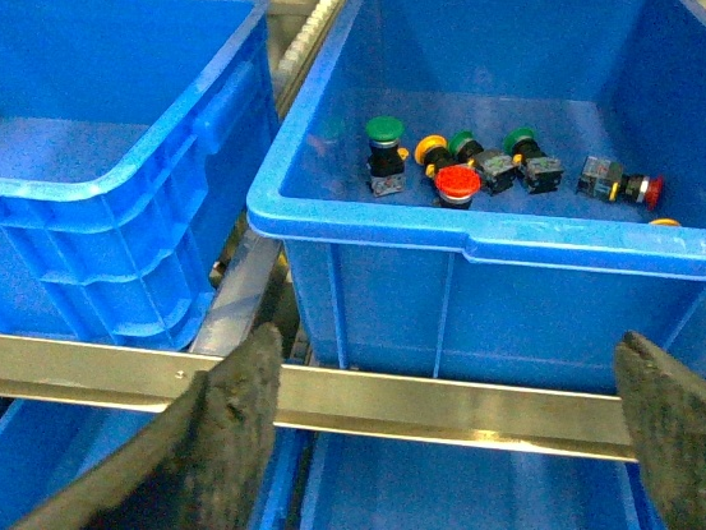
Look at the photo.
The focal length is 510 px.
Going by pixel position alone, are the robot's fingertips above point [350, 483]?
Yes.

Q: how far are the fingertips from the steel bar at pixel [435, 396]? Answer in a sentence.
The steel bar at pixel [435, 396] is 262 millimeters away.

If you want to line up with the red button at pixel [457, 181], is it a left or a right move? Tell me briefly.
Looks like right.

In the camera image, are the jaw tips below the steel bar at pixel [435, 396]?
No.

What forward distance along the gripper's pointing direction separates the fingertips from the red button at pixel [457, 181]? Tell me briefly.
Roughly 372 millimeters.

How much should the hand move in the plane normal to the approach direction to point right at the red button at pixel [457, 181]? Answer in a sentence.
The alignment correction needed for the red button at pixel [457, 181] in the gripper's own frame is 49 millimeters to the right and 135 millimeters down.

